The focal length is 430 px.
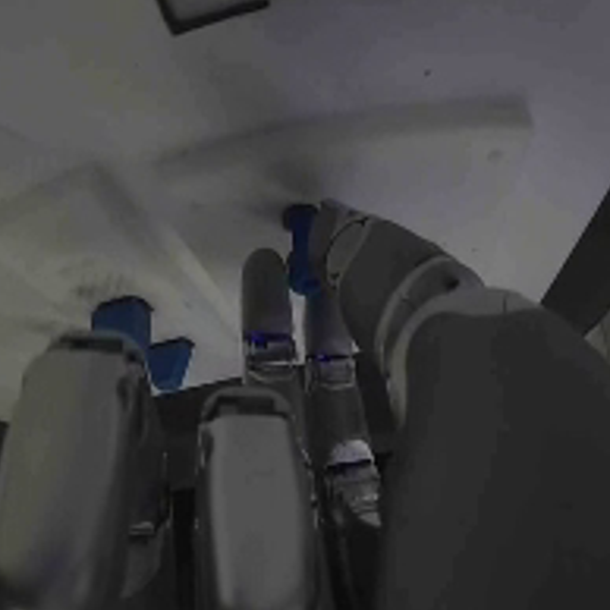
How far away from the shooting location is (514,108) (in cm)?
11.0

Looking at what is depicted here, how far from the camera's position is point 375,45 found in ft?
0.318

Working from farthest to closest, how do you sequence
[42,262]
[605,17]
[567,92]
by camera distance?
[42,262], [567,92], [605,17]

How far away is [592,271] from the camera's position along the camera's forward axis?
0.202 meters

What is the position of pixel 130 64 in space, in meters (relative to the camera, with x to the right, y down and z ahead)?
(-0.043, -0.046, 0.095)

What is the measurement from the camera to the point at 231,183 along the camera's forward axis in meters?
0.127

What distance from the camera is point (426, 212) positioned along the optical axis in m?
0.144

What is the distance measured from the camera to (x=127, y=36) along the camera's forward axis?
8.9 cm

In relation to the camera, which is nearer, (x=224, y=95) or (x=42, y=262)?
(x=224, y=95)

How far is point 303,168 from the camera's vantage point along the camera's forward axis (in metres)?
0.123

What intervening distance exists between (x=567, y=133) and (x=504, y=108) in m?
0.028

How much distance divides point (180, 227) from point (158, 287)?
1.38 inches

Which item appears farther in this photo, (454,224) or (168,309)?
(168,309)

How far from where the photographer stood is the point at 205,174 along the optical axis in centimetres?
12.3

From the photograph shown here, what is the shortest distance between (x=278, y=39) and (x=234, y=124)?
0.025 metres

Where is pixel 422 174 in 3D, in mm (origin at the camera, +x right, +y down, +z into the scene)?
(36, -34, 128)

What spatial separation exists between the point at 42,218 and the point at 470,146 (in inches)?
5.30

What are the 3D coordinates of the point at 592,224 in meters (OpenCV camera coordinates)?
(0.128, -0.034, 0.162)

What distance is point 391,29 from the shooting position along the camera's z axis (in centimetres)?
9.3

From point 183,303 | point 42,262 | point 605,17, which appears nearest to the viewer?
point 605,17

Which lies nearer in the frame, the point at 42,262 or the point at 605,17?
the point at 605,17

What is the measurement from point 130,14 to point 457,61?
0.254 ft

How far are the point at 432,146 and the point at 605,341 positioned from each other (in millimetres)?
1574
